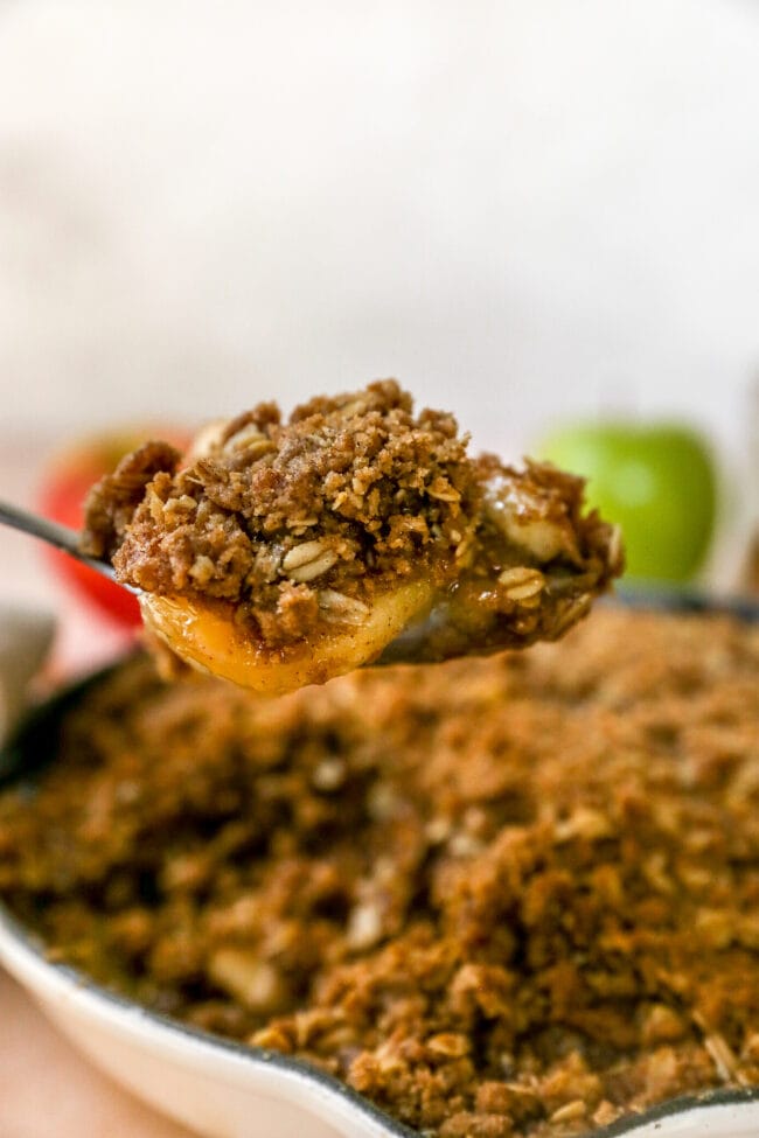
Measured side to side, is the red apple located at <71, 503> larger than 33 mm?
Yep.
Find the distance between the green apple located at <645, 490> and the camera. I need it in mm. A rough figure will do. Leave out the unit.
705
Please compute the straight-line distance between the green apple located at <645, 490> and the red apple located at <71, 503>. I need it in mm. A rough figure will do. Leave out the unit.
221
